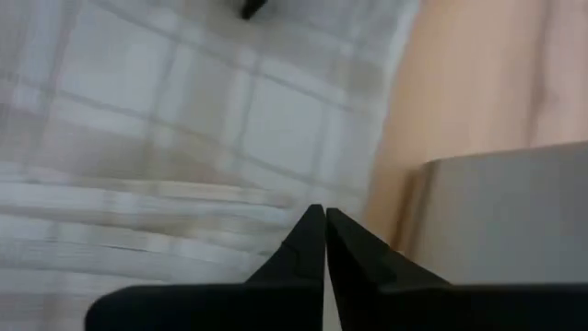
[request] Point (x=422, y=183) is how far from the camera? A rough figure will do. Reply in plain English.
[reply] In camera coordinates, point (x=422, y=183) has a depth of 18 cm.
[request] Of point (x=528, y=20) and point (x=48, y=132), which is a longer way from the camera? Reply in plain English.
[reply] Of point (x=528, y=20) and point (x=48, y=132), the one with the larger depth is point (x=528, y=20).
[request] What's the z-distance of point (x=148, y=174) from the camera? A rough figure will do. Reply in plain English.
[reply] The camera is separated from point (x=148, y=174) by 13 cm.
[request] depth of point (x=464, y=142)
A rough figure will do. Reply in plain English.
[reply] Looking through the camera, point (x=464, y=142) is about 21 cm away.
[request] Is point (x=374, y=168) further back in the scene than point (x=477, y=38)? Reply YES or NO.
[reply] NO
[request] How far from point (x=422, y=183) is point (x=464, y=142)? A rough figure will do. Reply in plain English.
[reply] Measured in 3D, the distance from point (x=464, y=142) to point (x=422, y=183) is 6 cm.
